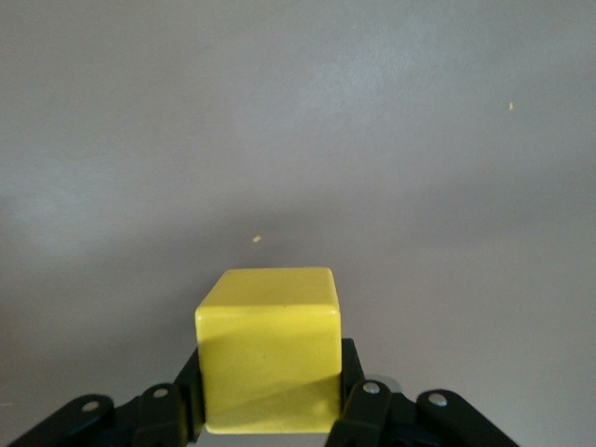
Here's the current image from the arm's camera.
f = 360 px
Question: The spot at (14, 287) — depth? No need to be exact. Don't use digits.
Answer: Three hundred twenty-nine millimetres.

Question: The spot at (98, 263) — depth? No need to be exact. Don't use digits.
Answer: Three hundred twenty-two millimetres.

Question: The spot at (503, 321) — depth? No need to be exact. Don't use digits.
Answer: Three hundred twenty-four millimetres.

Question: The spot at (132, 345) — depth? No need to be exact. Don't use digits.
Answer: Three hundred thirty-eight millimetres.

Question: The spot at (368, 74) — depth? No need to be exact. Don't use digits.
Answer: Two hundred eighty-five millimetres.

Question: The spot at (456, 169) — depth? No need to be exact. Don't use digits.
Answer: Two hundred ninety-eight millimetres.

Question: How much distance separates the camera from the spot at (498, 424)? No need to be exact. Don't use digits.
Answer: Three hundred forty-five millimetres.

